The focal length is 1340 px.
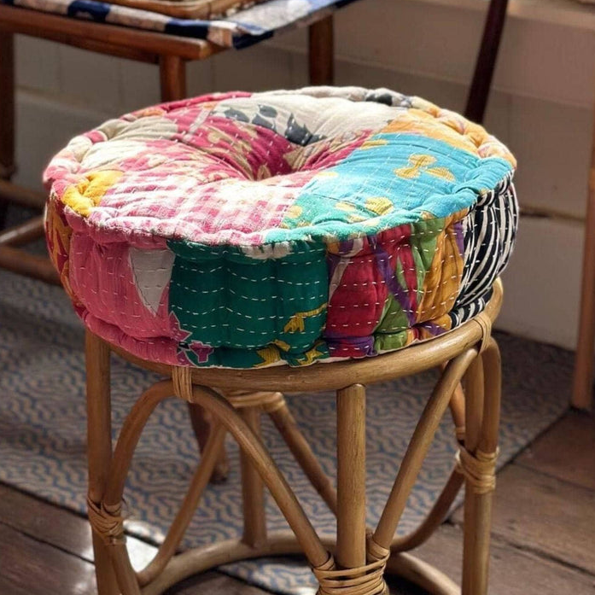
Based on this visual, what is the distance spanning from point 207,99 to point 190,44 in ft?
0.88

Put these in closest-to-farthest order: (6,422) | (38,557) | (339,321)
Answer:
1. (339,321)
2. (38,557)
3. (6,422)

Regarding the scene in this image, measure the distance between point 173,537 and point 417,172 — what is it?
56cm

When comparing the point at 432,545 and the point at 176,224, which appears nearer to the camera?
the point at 176,224

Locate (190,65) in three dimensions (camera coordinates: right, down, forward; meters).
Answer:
(-0.19, -0.41, 2.36)

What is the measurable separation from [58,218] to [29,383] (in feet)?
2.96

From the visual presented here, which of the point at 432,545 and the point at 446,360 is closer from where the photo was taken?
the point at 446,360

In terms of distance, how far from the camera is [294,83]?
7.40 ft

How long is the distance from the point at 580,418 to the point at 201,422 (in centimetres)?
57

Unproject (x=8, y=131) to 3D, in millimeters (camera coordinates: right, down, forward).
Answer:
(-520, -300, 2389)

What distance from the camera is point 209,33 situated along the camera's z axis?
1.64m

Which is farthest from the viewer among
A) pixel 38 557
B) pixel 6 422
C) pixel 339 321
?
pixel 6 422

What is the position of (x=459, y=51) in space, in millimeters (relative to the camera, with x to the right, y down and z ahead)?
(252, -382, 2075)

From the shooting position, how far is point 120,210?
1119 mm

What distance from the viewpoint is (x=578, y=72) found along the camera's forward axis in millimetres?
1987

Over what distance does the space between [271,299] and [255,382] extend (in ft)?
0.28

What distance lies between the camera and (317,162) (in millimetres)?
1242

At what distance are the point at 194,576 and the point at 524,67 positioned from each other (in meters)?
0.93

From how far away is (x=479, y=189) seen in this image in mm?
1134

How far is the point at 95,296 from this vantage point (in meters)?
1.14

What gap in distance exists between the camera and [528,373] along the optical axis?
2058mm

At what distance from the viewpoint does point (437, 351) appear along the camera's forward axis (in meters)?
1.14

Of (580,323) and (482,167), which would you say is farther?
(580,323)
